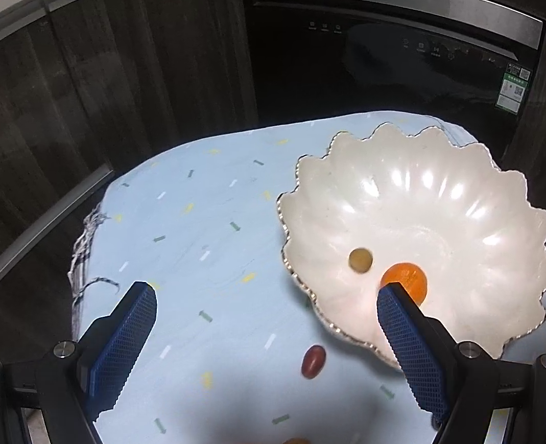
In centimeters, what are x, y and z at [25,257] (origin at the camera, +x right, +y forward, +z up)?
(-45.9, 44.2, -7.6)

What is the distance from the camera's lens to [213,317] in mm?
279

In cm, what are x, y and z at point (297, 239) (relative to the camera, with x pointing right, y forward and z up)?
(2.1, 27.5, -1.6)

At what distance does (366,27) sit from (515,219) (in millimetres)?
402

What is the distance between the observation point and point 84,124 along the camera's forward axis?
0.457m

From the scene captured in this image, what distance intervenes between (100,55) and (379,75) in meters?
0.506

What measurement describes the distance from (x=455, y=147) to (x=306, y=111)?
1.415ft

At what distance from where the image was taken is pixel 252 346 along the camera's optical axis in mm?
260

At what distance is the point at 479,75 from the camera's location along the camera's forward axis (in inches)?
15.08

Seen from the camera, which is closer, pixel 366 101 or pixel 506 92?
pixel 506 92

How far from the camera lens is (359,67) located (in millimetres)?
524

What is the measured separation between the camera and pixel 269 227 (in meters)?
0.346

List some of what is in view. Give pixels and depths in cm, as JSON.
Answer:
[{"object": "red date", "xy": [314, 360], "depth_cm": 23.7}, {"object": "small olive-green fruit", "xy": [359, 260], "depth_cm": 29.2}, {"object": "white scalloped bowl", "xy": [465, 211], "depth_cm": 31.3}, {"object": "built-in dishwasher", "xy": [393, 57], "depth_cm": 46.6}, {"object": "light blue cloth", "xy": [188, 241], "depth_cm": 33.8}]

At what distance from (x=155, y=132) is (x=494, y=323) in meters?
0.656

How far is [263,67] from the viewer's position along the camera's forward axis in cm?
66.3

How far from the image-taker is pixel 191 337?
266 millimetres

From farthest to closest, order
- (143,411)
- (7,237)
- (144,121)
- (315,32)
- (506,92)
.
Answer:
(144,121) → (315,32) → (7,237) → (506,92) → (143,411)

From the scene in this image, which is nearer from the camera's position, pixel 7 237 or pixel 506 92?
pixel 506 92
